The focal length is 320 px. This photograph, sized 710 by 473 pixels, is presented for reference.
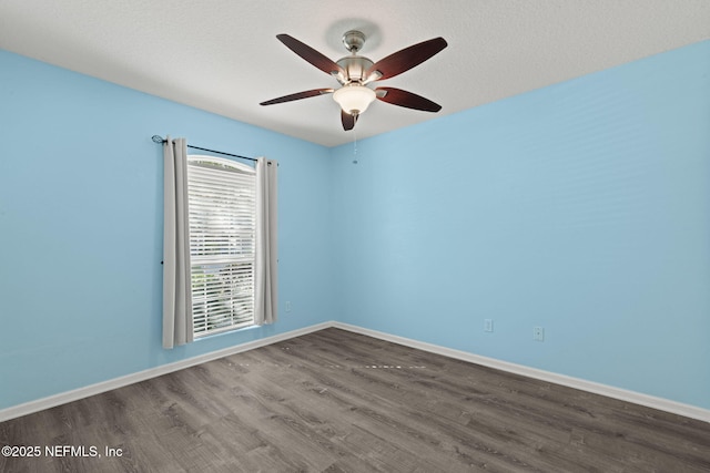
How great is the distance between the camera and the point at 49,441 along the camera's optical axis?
82.5 inches

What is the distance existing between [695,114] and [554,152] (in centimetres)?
90

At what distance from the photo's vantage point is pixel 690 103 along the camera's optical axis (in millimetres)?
2367

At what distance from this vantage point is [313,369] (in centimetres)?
325

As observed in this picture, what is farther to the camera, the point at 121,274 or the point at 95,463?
the point at 121,274

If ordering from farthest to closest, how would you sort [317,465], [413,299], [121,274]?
[413,299]
[121,274]
[317,465]

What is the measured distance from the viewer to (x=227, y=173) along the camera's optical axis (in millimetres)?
3719

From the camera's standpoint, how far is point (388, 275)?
166 inches

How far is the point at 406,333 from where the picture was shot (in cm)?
401

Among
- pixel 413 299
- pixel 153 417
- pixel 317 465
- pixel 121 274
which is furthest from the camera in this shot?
pixel 413 299

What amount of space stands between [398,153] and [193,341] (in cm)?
319

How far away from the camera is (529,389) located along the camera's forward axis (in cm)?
278

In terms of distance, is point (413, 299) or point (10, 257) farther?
point (413, 299)

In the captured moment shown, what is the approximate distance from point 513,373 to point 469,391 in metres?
0.65

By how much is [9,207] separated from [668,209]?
4.92 m

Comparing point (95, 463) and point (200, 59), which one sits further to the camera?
point (200, 59)

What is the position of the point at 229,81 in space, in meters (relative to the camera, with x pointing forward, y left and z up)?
(2.84, 1.11, 1.37)

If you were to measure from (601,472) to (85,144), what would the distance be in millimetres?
4302

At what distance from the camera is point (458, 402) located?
2.57 meters

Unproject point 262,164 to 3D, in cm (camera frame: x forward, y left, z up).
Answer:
(393, 113, 88)

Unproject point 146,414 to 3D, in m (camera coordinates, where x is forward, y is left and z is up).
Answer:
(2.40, 1.55, -1.33)

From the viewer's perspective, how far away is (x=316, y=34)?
221cm

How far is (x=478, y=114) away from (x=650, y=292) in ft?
7.18
